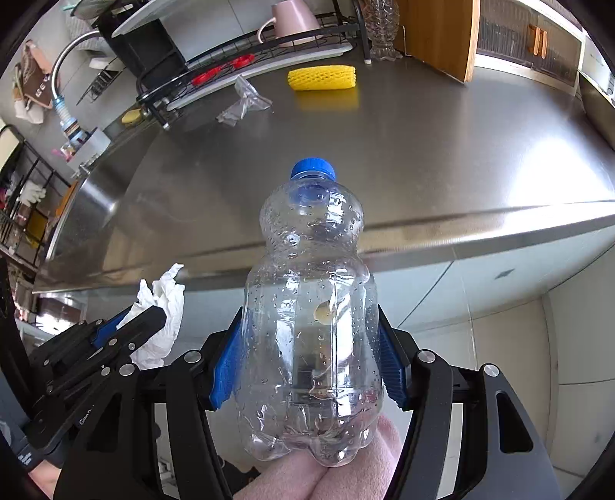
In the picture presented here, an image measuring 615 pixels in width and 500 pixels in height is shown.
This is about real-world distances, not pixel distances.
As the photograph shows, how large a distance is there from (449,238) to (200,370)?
0.531 feet

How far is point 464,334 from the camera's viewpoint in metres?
0.74

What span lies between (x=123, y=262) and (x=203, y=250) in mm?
134

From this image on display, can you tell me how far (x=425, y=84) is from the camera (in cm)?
23.0

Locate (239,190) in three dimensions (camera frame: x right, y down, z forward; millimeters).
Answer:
(-63, -59, 211)

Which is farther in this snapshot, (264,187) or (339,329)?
(264,187)

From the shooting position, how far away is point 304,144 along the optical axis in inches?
8.57

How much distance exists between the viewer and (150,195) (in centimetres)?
26.2

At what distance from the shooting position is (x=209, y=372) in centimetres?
6.9

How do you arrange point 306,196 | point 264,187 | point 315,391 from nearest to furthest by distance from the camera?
1. point 315,391
2. point 306,196
3. point 264,187

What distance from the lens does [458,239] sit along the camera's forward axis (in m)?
0.14

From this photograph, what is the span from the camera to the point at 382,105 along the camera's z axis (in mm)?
222

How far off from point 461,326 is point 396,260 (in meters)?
0.86

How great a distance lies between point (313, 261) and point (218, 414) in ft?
3.65

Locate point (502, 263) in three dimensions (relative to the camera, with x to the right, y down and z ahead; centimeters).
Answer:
(27.2, 1.5, 24.6)

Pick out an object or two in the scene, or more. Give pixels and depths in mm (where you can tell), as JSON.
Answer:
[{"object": "clear plastic bottle", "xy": [311, 319]}, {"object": "tissue", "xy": [172, 314], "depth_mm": 153}]

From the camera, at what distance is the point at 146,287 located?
0.16m

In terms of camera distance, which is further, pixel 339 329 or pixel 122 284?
pixel 122 284
